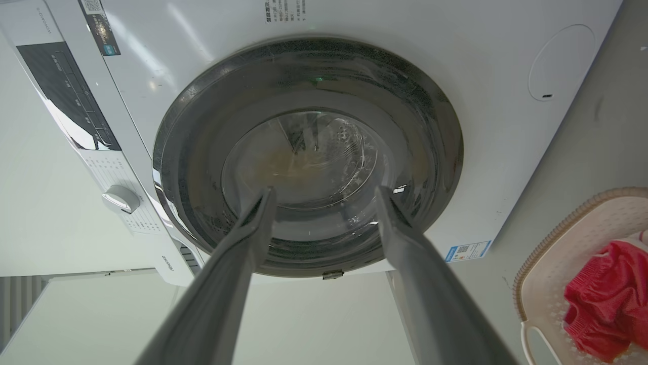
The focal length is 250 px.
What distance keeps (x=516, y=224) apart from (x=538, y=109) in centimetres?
29.7

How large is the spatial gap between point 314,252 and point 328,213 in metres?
0.091

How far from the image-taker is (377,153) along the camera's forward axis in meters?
0.450

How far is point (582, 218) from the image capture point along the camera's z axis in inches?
11.73

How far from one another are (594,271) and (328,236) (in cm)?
44.7

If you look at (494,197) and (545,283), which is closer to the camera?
(545,283)

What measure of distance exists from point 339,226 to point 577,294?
0.416 metres

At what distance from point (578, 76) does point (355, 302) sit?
50.28 inches

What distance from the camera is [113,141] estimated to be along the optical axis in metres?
0.385

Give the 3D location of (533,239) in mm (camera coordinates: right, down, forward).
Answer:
(472, 130, 539)

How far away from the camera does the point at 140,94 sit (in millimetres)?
337

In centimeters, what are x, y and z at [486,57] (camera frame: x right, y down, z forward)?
(24.1, -18.0, 35.7)

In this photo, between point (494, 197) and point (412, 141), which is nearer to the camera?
point (412, 141)

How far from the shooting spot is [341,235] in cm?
56.2

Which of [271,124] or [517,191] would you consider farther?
[517,191]

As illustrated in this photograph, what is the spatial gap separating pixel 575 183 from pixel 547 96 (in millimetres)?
173

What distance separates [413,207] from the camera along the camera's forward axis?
46.2 centimetres

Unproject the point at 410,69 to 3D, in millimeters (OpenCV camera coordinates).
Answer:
(116, -144, 321)

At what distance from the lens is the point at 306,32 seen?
1.014 ft

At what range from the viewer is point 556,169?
1.564 feet

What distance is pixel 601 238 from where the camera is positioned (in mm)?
321
